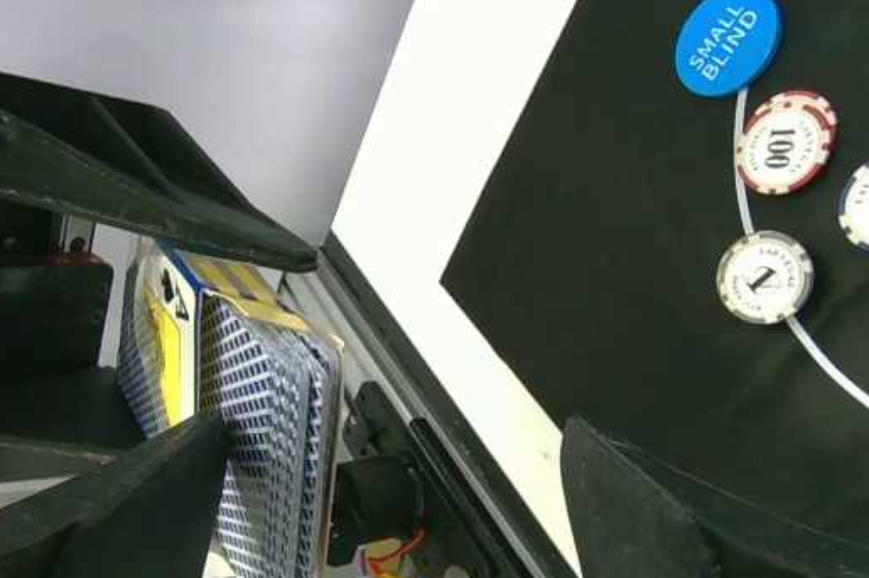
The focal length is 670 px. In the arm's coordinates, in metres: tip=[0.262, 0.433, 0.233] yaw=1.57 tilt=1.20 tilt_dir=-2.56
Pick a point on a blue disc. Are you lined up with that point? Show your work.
Blue disc: at (728, 39)
Where the gripper would land, going straight down: (395, 428)
Error right in the image: about -0.040 m, ignoring height (the point only appears right of the landing spot because of the viewpoint)
Error up in the image: about 0.167 m
Image right, in the arm's axes = (cos(yaw), sin(yaw)) = (cos(1.57), sin(1.57)) = (0.001, 1.000)
Image up, in the arm's axes = (-sin(yaw), cos(yaw)) = (-1.000, 0.001)
Move = error right * image right + error up * image up = -0.040 * (0.001, 1.000) + 0.167 * (-1.000, 0.001) = (-0.167, -0.040) m
Goal = tip + move = (0.262, 0.433) + (-0.167, -0.040) = (0.095, 0.393) m
Length of the move = sqrt((-0.167)^2 + (-0.040)^2) = 0.172 m
Lined up (within 0.02 m)? 0.172 >= 0.02, so no
